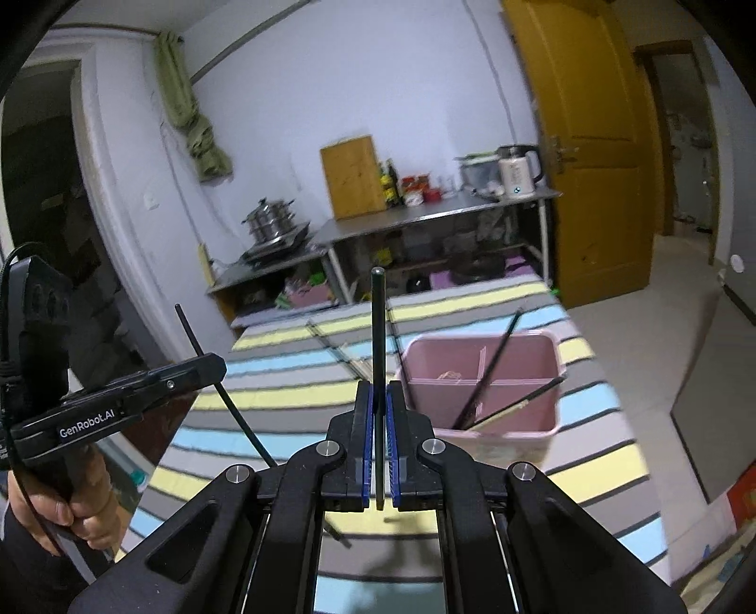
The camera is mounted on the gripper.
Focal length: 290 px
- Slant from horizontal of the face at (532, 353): 75 deg
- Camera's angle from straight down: 61 deg
